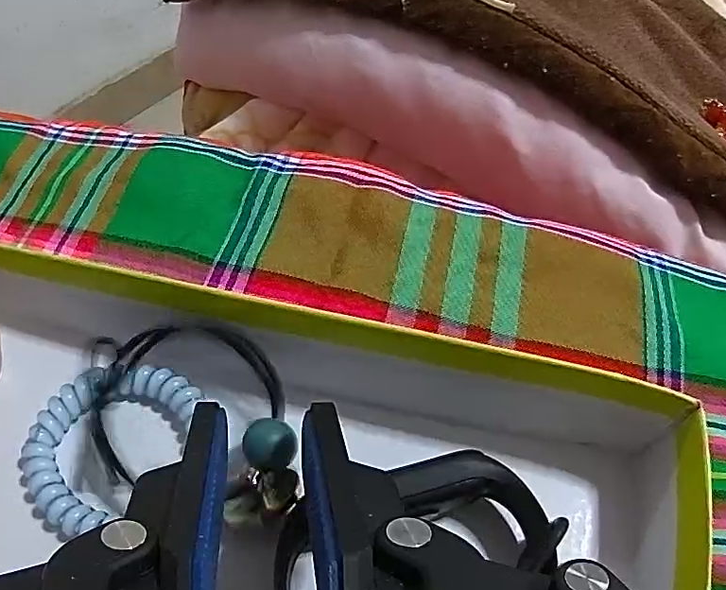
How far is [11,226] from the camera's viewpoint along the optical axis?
0.191m

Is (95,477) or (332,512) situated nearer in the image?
(332,512)

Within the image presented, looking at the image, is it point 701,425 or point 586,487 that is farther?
point 586,487

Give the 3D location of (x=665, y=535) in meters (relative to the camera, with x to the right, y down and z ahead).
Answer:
(0.075, 0.057, 0.118)

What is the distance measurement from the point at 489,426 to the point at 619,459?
0.038 metres

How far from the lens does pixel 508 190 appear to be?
285mm

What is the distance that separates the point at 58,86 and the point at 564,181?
0.915 meters

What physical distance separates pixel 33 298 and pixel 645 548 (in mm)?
182

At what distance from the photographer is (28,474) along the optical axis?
0.428 ft

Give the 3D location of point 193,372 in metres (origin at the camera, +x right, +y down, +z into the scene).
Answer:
(-0.046, 0.021, 0.152)

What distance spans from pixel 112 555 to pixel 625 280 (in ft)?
0.564

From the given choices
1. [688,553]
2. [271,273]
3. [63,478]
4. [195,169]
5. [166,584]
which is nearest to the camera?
[166,584]

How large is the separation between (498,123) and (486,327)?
5.60 inches

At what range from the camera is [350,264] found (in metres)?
0.183

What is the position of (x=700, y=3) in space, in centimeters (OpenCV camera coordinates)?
(27.6, -21.9, 36.0)

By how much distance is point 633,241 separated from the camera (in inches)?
10.49

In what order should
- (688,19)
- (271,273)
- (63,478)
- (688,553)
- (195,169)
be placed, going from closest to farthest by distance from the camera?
(688,553) < (63,478) < (271,273) < (195,169) < (688,19)

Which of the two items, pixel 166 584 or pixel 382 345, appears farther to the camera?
pixel 382 345

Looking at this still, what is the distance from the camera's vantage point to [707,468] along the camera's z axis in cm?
11.3

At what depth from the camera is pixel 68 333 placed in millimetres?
157

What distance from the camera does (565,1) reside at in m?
0.300

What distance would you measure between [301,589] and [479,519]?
1.83 inches

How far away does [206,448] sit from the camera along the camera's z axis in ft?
0.328
